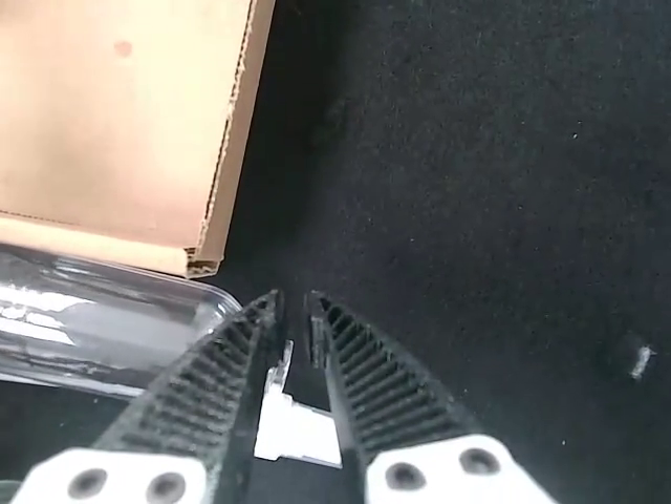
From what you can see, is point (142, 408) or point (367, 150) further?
point (367, 150)

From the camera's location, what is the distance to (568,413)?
179mm

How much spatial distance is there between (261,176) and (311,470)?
0.361ft

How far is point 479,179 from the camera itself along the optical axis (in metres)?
0.182

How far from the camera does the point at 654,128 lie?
18.5 centimetres

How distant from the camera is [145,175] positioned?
0.174 metres

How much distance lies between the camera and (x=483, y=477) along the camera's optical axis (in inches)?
2.95

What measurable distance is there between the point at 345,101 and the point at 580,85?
0.091 metres

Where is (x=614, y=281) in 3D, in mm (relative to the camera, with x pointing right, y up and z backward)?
(109, -13, -182)

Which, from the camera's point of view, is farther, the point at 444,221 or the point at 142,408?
the point at 444,221

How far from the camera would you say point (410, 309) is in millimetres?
179

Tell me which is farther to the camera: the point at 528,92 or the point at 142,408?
the point at 528,92

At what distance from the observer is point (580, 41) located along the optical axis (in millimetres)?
186

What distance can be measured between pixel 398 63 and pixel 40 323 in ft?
0.532

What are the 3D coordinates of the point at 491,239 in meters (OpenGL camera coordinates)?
(0.062, 0.003, -0.181)

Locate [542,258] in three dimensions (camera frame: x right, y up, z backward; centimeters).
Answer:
(8.1, -0.5, -18.1)

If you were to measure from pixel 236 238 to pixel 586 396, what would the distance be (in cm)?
14.4

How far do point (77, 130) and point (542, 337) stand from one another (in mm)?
189

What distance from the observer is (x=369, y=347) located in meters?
0.109

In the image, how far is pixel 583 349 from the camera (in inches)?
7.10

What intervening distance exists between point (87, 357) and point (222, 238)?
6.6cm
